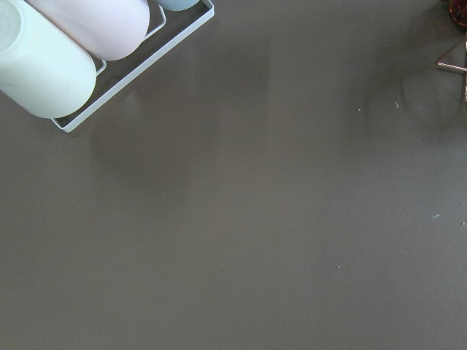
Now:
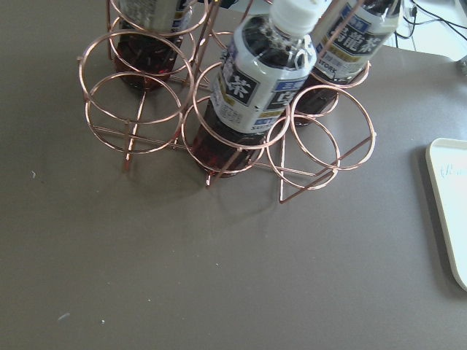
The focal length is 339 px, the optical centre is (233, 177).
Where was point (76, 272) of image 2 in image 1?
[439, 184]
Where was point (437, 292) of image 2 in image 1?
out of view
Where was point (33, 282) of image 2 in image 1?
[410, 189]
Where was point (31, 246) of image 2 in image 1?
[404, 162]
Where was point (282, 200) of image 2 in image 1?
out of view
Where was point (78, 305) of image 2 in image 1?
[444, 209]
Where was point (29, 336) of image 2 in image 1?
[414, 228]
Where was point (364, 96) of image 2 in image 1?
out of view
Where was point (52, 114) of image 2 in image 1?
[401, 53]
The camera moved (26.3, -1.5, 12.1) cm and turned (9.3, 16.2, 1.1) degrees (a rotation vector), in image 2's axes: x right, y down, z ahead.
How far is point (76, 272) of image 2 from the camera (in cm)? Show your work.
Same point in image 1: (439, 184)
Lens distortion: small
With the camera's turn undone = (439, 184) rotated by (-9.3, -16.2, -1.1) degrees = (327, 233)
Shift in x = 327 − 76 = 251 px
Pixels from centre = 327 − 233 = 94 px
Depth = (focal length × move right − pixels from centre × move ahead) / shift = (339 × 26.3 − 94 × 12.1) / 251 = (8915.7 − 1137.4) / 251 = 7778.3 / 251 = 31.0 cm
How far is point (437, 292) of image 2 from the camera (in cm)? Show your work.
Same point in image 1: out of view, so can't triangulate
Estimated depth ≈ 42.3 cm
